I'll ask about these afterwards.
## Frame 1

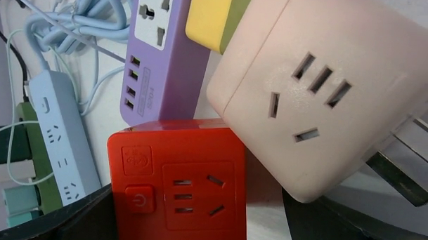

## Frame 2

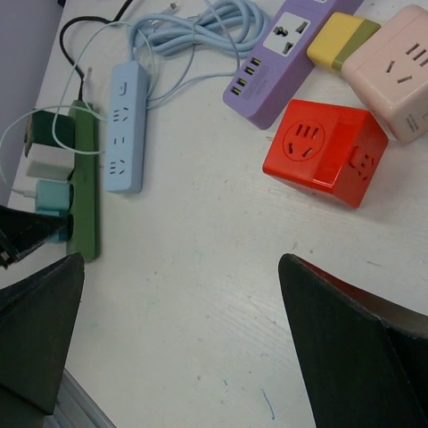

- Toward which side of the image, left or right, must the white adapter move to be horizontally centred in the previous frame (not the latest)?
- Left
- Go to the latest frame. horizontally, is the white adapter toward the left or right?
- Right
